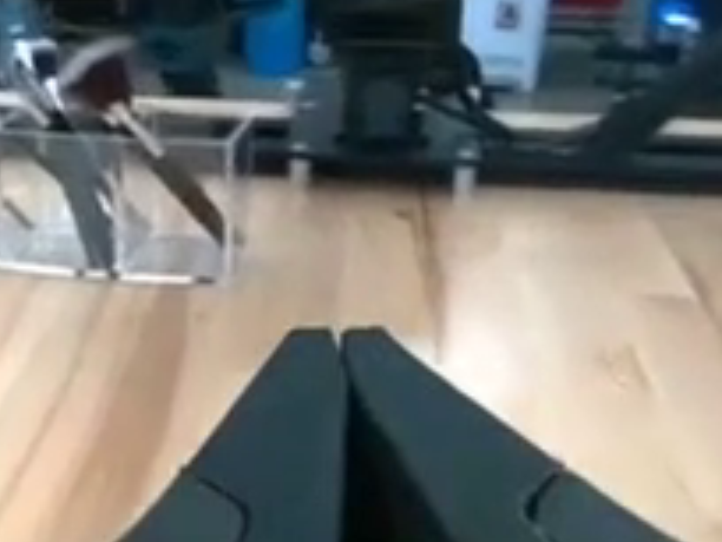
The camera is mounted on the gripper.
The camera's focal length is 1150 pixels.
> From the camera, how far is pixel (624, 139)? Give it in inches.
approximately 30.1 in
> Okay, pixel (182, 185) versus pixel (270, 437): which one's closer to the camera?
pixel (270, 437)
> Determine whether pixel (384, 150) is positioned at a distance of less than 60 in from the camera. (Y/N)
Y
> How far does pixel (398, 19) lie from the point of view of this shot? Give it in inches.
approximately 28.7 in
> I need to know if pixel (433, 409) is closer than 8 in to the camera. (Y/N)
Y
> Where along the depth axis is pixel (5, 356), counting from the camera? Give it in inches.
approximately 20.3 in
